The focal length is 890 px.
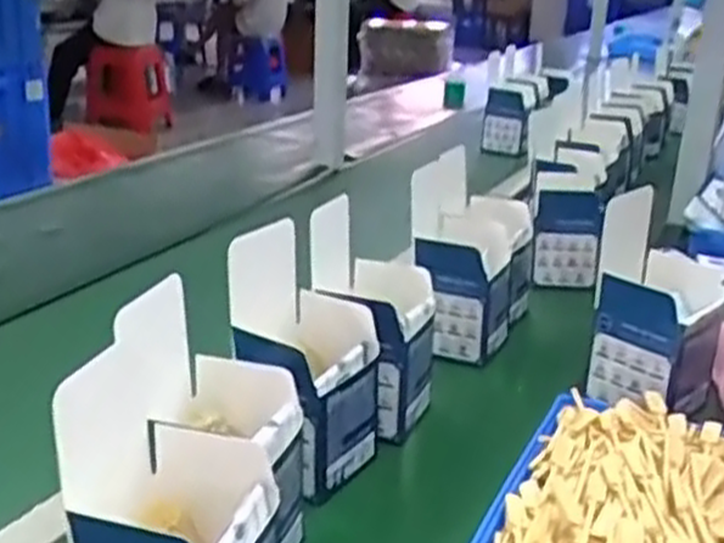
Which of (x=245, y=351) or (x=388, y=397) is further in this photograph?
(x=388, y=397)

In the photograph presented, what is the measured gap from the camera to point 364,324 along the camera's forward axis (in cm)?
66.8

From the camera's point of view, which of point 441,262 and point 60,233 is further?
point 60,233

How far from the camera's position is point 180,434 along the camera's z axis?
19.85 inches

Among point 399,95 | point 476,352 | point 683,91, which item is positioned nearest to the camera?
point 476,352

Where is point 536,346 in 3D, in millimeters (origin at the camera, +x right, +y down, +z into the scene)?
(195, 84, 993)

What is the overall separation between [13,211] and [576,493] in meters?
0.865

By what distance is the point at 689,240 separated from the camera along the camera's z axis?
3.673 feet

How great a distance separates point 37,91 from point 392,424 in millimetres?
2141

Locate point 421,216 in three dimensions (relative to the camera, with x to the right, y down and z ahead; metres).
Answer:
(0.059, -0.055, 0.878)

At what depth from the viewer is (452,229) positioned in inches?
35.44

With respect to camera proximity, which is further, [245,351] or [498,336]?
[498,336]

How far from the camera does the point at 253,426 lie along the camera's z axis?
59.8 centimetres

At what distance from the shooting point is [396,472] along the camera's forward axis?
739 mm

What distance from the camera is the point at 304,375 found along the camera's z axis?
59.7cm

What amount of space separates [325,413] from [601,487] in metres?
0.191

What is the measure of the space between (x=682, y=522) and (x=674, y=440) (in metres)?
0.109

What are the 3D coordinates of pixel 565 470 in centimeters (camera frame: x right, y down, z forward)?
(13.8, 13.5, 60.1)

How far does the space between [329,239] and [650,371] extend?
0.947ft

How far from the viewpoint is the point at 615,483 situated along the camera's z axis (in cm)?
57.0

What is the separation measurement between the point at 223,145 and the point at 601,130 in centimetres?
70.2

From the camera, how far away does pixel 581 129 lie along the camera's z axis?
1342mm

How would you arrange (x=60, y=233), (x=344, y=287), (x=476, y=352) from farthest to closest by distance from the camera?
(x=60, y=233) > (x=476, y=352) > (x=344, y=287)
